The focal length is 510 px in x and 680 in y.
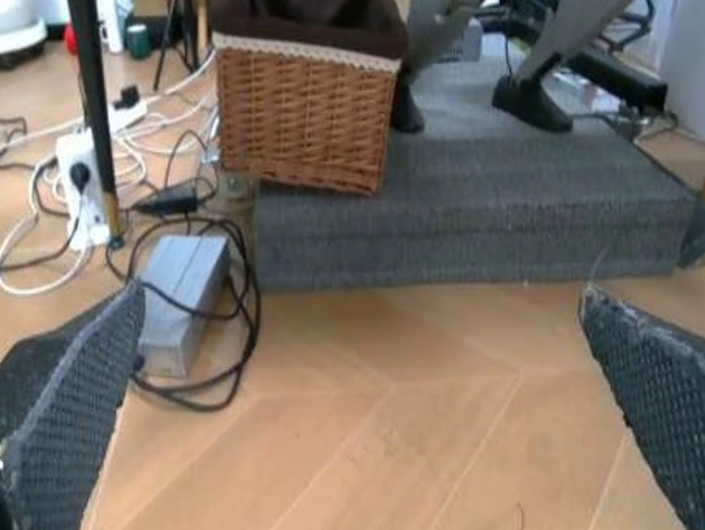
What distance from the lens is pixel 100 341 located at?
90 mm

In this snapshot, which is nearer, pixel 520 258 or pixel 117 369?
pixel 117 369

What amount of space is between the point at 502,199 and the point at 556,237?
10.8 centimetres

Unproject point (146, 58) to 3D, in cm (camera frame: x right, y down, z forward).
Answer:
(-88.3, -66.7, 209.3)

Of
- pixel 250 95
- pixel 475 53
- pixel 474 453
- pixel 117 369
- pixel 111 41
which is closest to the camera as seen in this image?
pixel 117 369

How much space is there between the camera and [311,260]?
890 millimetres

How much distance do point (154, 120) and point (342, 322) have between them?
1007 mm

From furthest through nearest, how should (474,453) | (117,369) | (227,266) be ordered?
1. (227,266)
2. (474,453)
3. (117,369)

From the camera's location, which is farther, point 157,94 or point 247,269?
point 157,94

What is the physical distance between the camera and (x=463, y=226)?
2.933 ft

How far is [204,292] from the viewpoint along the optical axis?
818 millimetres

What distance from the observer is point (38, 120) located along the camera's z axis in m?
1.556

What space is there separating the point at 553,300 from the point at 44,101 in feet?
5.626

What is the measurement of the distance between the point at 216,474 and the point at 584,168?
0.804 metres

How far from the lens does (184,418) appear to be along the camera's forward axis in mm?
687

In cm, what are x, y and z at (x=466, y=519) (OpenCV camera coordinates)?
(13.4, 22.5, 59.7)

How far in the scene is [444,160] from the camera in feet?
3.363

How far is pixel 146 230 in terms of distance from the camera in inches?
41.59

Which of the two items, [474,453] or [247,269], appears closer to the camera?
[474,453]

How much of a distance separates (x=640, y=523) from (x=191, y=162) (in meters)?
1.122

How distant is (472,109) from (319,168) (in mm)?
509

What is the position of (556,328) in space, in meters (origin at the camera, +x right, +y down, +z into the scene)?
(0.334, 0.078, 0.851)

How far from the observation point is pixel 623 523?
602 millimetres
